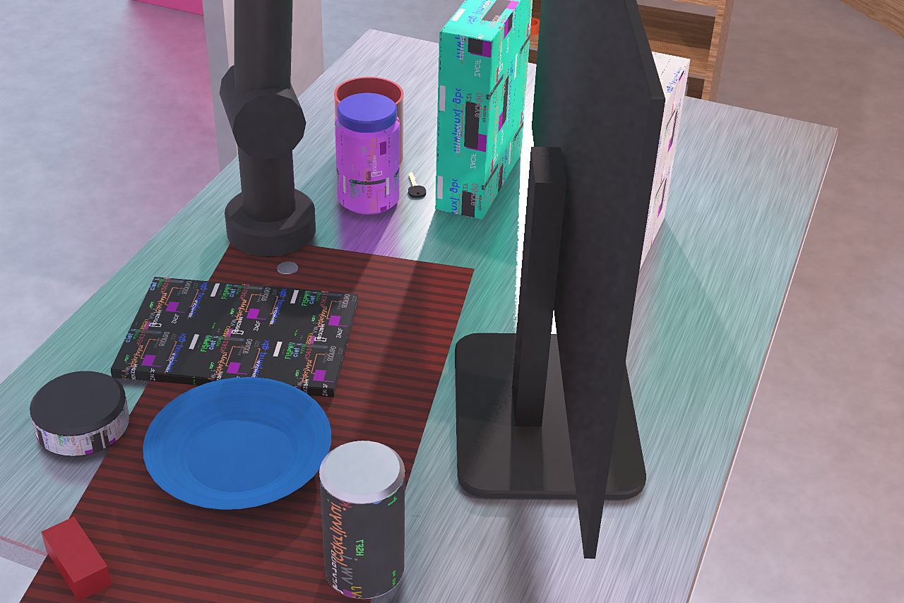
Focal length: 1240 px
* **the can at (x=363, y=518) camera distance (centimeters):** 95
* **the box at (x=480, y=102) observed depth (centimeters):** 135
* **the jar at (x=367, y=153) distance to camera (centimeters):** 138
